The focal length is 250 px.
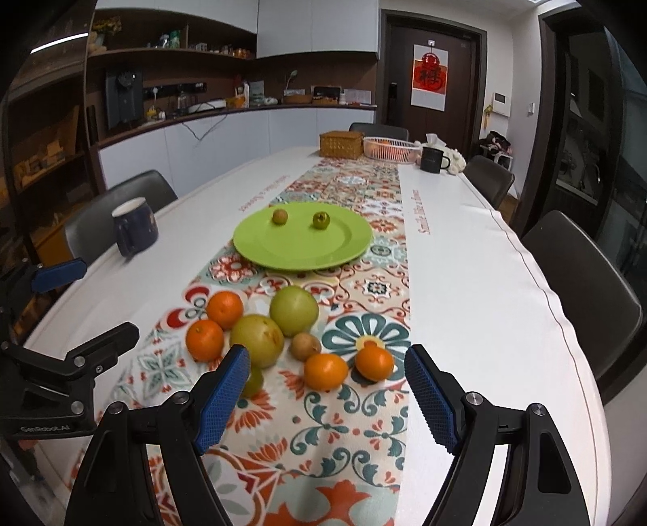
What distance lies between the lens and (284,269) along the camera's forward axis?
304 millimetres

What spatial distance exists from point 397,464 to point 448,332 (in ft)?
0.52

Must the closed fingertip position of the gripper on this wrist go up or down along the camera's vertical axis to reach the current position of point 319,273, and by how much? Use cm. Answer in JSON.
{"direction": "up", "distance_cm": 4.3}

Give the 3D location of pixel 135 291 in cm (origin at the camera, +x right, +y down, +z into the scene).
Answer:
(-28.6, 1.8, 29.2)

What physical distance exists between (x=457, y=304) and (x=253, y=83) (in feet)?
8.55

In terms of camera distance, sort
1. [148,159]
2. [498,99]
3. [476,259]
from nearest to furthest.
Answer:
1. [476,259]
2. [148,159]
3. [498,99]

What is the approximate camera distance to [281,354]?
231 mm

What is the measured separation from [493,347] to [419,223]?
29.7 centimetres

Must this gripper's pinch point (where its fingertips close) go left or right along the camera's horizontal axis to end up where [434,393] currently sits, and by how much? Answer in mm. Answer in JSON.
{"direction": "right", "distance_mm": 40}

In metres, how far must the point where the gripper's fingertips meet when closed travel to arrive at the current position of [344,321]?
0.14

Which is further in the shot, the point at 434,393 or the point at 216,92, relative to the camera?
the point at 216,92

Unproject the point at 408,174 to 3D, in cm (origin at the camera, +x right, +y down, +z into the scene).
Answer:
(28.0, -35.8, 77.5)

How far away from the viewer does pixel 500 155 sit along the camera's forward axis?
58.40 inches

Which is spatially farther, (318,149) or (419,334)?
(318,149)

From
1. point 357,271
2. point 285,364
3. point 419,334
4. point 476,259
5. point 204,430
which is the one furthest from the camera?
point 476,259

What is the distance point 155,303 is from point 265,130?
1.97 m

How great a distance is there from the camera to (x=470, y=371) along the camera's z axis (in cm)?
21.3

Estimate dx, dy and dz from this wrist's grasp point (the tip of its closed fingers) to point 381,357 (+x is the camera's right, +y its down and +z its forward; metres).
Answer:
(0.045, 0.030, 0.071)

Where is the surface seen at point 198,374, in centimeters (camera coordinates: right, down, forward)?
(-12.5, 9.2, 20.5)

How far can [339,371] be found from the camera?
0.631 feet

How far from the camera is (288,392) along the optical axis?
0.657ft

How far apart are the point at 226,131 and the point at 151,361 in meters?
1.58

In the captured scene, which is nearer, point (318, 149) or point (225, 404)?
point (225, 404)

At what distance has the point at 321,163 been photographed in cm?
83.9

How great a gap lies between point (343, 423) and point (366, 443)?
0.03 meters

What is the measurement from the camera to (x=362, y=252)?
0.34 meters

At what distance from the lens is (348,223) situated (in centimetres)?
41.6
